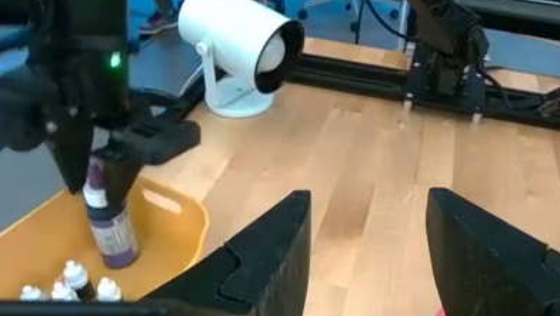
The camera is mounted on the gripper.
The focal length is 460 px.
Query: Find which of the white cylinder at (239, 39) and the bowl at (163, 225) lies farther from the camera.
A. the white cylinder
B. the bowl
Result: A.
